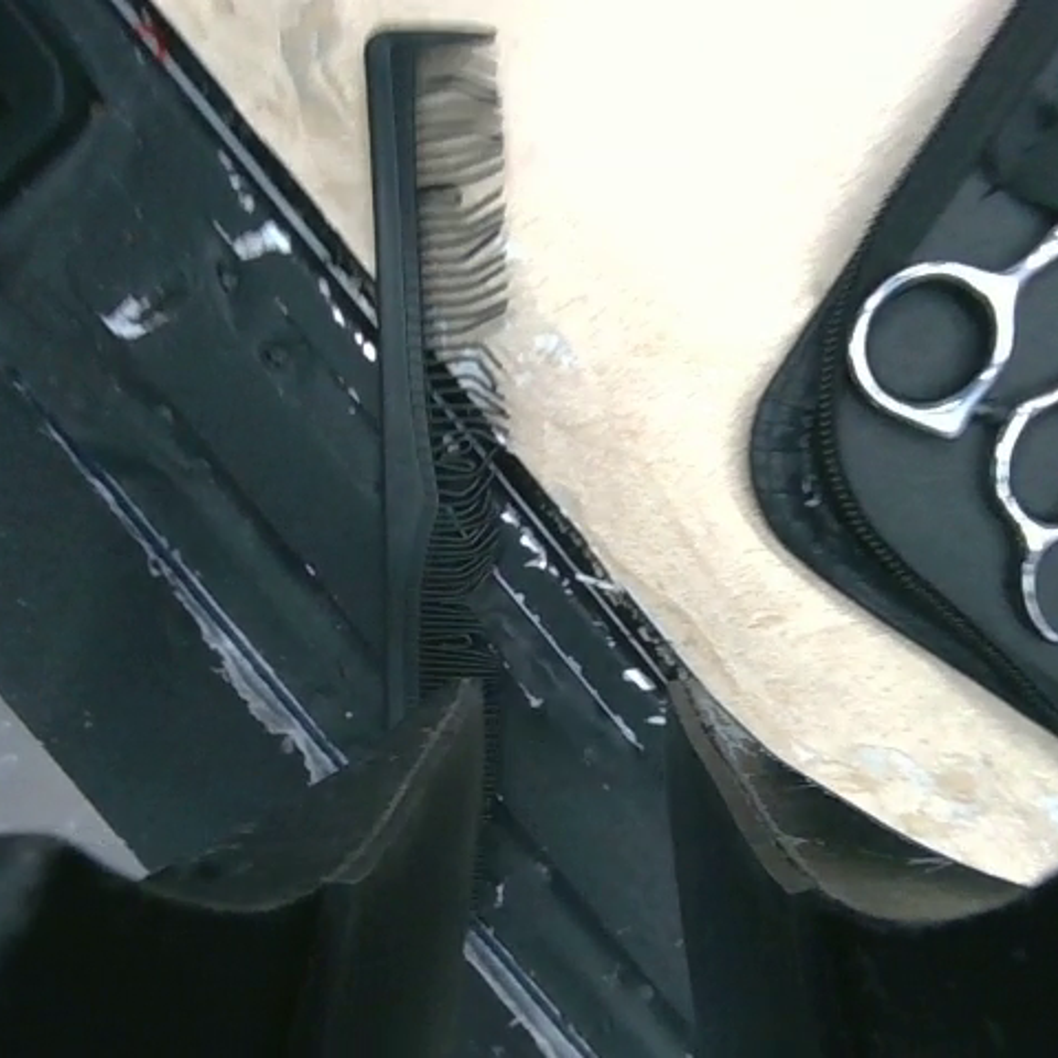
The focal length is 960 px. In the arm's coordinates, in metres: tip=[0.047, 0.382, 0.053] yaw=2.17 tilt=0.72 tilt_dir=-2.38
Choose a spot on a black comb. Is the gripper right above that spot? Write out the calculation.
Black comb: at (433, 98)
Where the gripper would land: (601, 656)
Gap right in the picture ≈ -0.032 m
Gap up in the picture ≈ 0.105 m
Picture right, in the arm's axes = (cos(yaw), sin(yaw)) = (cos(2.17), sin(2.17)) = (-0.564, 0.826)
Picture up, in the arm's axes = (-sin(yaw), cos(yaw)) = (-0.826, -0.564)
Move = gap right * picture right + gap up * picture up = -0.032 * (-0.564, 0.826) + 0.105 * (-0.826, -0.564) = (-0.069, -0.086) m
Target = tip + move = (0.047, 0.382) + (-0.069, -0.086) = (-0.022, 0.296) m
Length of the move = sqrt((-0.069)^2 + (-0.086)^2) = 0.110 m
Lined up (within 0.02 m)? 0.110 >= 0.02, so no
